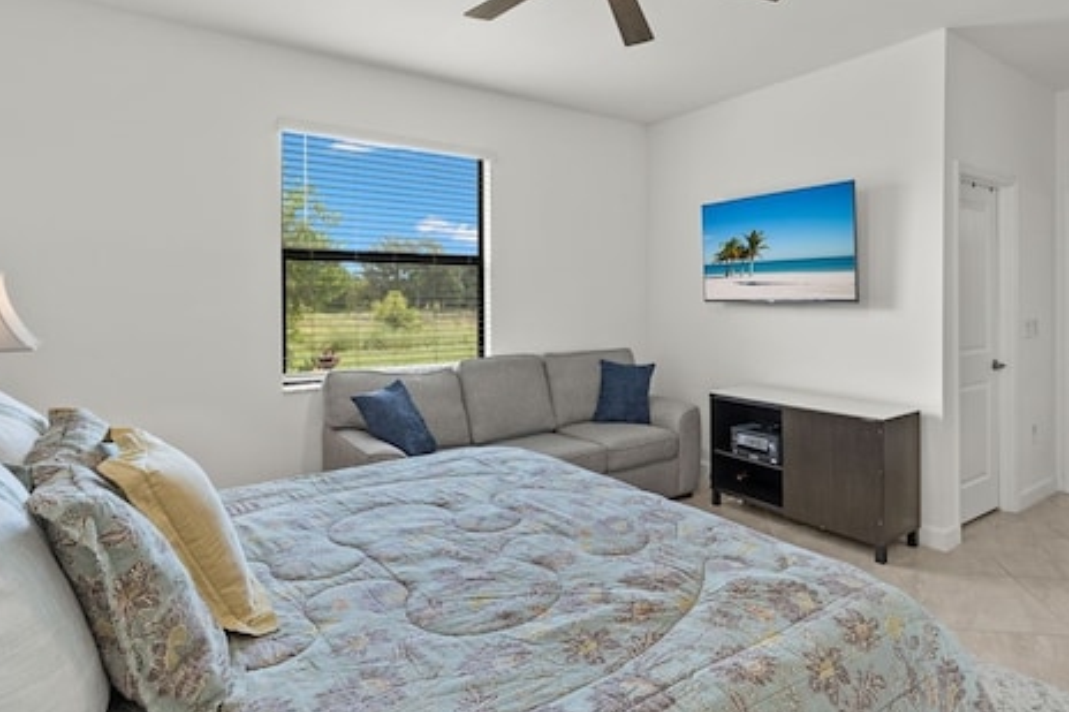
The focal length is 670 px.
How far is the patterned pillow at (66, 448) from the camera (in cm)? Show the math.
Edge pixels: (29, 452), (106, 452)
Real size ≈ 17.1 cm
Apparent size = 106 - 29 = 77 px
Distance from the camera = focal length × real size / apparent size = 670 × 17.1 / 77 = 148.8 cm
